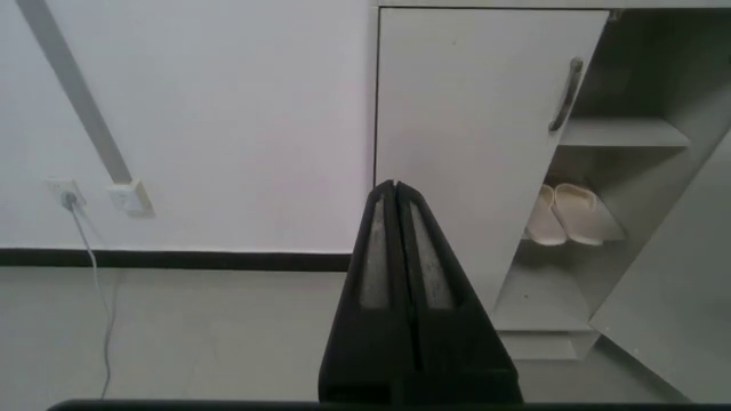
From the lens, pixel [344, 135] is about 82.0cm away.
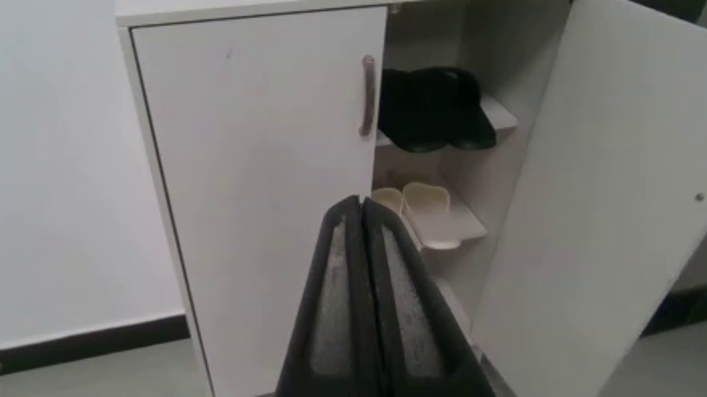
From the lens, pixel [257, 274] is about 68.9cm away.
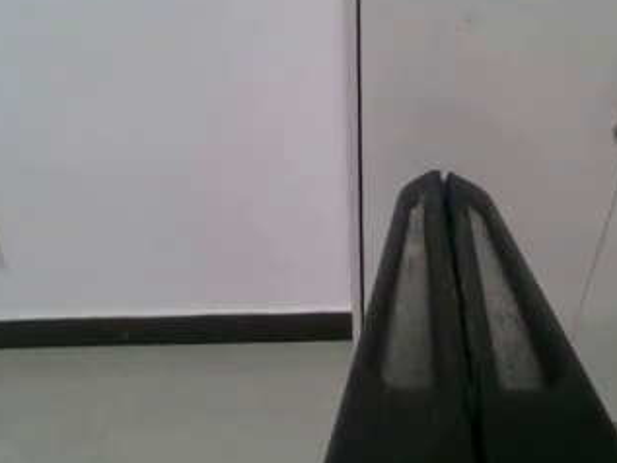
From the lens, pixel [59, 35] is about 81.7cm away.
